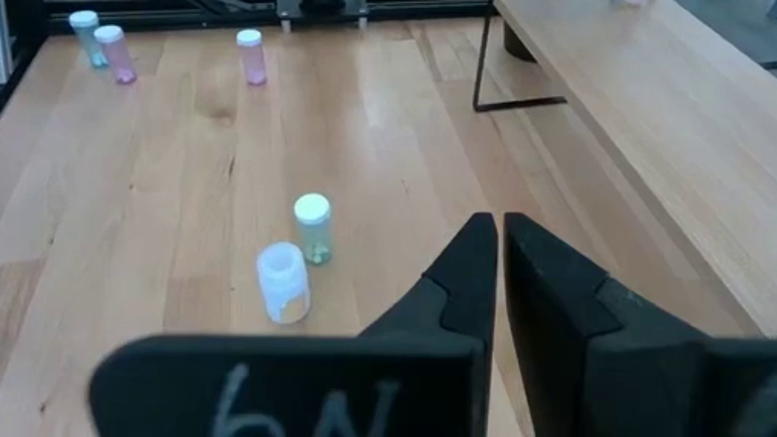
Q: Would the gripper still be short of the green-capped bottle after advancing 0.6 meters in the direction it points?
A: No.
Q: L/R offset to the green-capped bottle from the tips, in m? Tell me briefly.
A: My estimate is 0.115 meters left.
